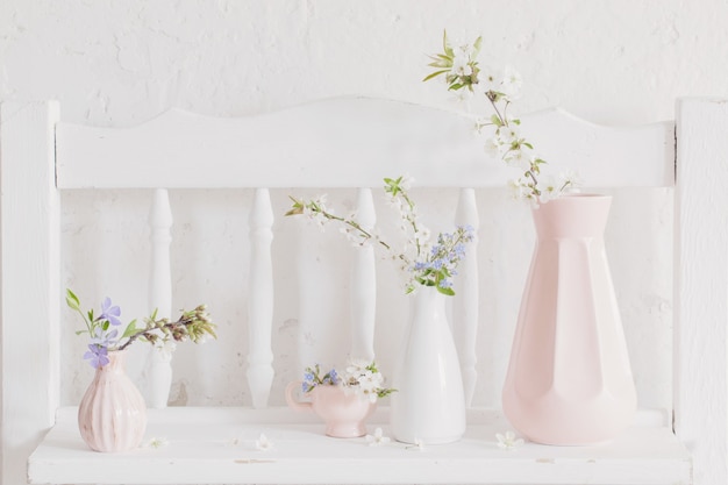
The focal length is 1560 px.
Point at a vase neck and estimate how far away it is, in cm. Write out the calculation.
Pixel: (572, 216)
Opposite edges: (534, 222), (608, 211)
Apparent size = √((608 - 534)² + (222 - 211)²) = 75 px
Real size ≈ 8.1 cm
Depth = focal length × real size / apparent size = 1560 × 8.1 / 75 = 168.5 cm
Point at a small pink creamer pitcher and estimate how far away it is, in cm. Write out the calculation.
Pixel: (334, 408)
Opposite edges: (286, 390), (365, 420)
Apparent size = √((365 - 286)² + (420 - 390)²) = 85 px
Real size ≈ 9.2 cm
Depth = focal length × real size / apparent size = 1560 × 9.2 / 85 = 168.8 cm
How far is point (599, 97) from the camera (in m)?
1.837
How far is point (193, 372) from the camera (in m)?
1.870
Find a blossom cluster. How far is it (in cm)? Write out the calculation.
Pixel: (414, 239)
Opposite edges: (291, 199), (458, 262)
Apparent size = √((458 - 291)² + (262 - 199)²) = 178 px
Real size ≈ 19.3 cm
Depth = focal length × real size / apparent size = 1560 × 19.3 / 178 = 169.1 cm
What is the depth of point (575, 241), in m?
1.682
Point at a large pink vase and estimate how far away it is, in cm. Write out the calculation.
Pixel: (570, 334)
Opposite edges: (568, 443), (570, 197)
Apparent size = √((570 - 568)² + (443 - 197)²) = 246 px
Real size ≈ 26.4 cm
Depth = focal length × real size / apparent size = 1560 × 26.4 / 246 = 167.4 cm
